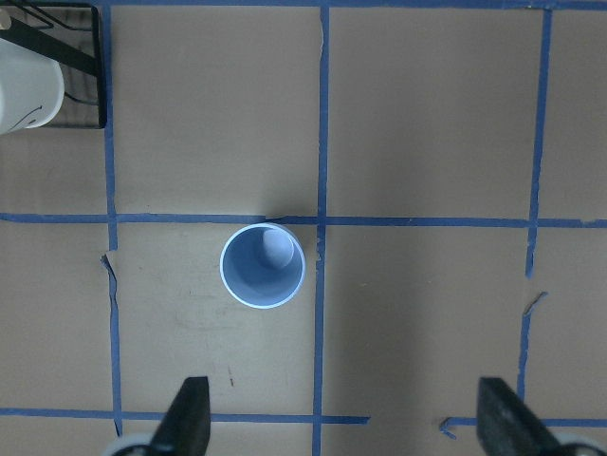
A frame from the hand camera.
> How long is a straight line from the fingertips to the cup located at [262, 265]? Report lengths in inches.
14.0 inches.
